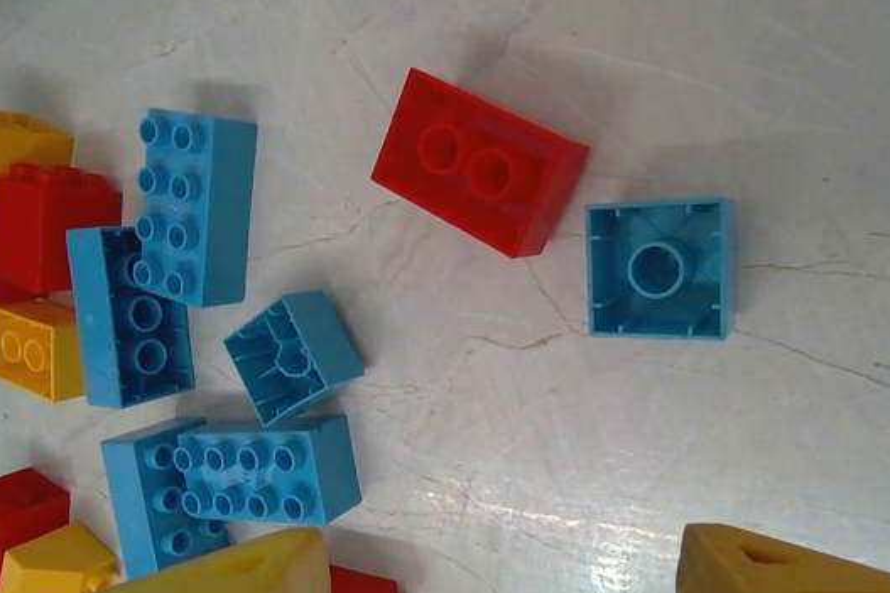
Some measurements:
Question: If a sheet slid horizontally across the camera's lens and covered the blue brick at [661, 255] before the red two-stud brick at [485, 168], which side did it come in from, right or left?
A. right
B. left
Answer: A

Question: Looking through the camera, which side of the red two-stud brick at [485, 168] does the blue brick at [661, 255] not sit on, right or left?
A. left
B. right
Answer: A

